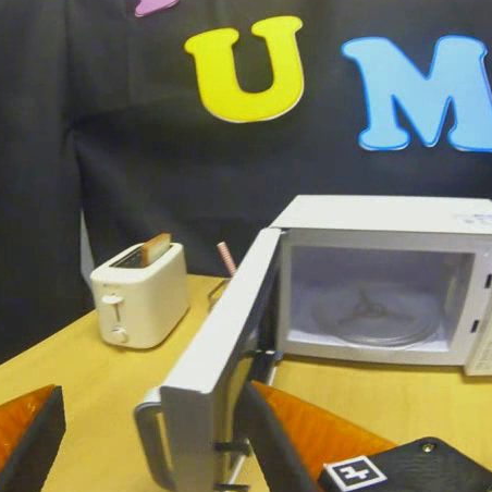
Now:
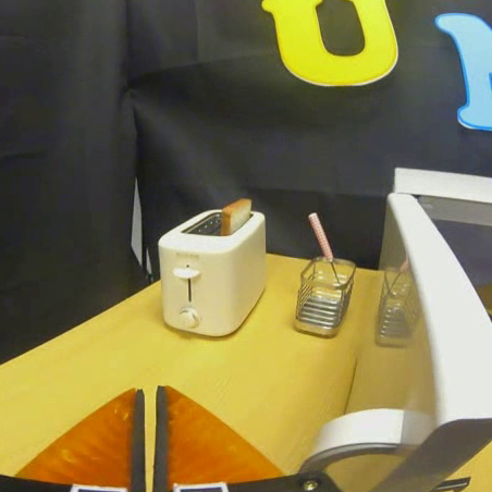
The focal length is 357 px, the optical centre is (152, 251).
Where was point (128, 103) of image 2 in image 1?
[71, 144]
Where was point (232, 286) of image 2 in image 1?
[151, 308]
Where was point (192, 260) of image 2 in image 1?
[115, 289]
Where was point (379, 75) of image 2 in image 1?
[285, 109]
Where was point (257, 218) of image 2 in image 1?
[175, 248]
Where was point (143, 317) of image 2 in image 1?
[86, 335]
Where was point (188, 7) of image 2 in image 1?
[122, 49]
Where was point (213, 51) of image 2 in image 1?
[143, 94]
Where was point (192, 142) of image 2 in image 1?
[127, 178]
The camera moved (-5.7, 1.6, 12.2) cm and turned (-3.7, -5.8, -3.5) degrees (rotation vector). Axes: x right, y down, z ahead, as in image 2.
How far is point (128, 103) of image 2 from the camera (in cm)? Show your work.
In image 1: (71, 144)
Lens distortion: too large to triangulate
Depth ≈ 99.0 cm
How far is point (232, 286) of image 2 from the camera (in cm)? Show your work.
In image 1: (151, 308)
Lens distortion: too large to triangulate
Depth ≈ 48.2 cm
